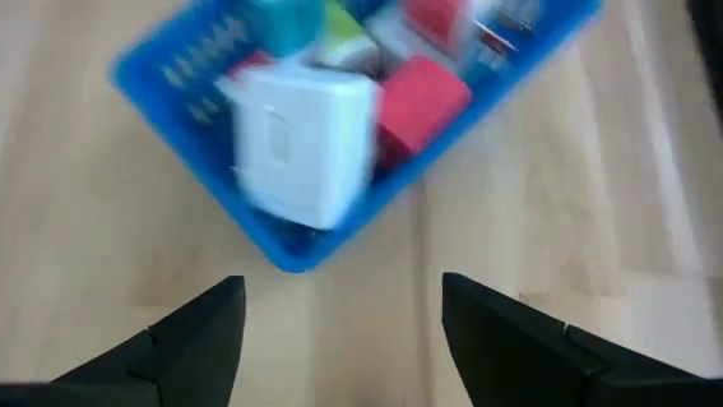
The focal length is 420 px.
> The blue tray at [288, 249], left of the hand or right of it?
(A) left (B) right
A
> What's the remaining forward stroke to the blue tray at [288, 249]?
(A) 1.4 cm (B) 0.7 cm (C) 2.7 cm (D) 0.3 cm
C
